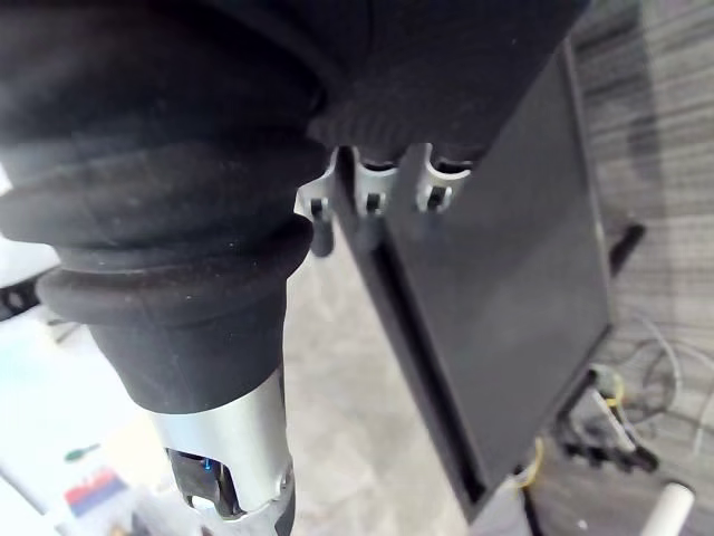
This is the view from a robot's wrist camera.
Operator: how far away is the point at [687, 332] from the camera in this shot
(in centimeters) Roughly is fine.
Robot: 62 cm.
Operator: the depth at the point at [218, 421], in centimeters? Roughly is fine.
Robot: 7 cm.
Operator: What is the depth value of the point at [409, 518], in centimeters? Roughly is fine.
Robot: 30 cm.
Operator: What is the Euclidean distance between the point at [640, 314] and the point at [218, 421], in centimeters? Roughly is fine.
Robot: 86 cm.
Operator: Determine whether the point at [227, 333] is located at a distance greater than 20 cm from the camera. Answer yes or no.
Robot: No.
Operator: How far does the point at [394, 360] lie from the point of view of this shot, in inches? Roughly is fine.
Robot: 11 in.
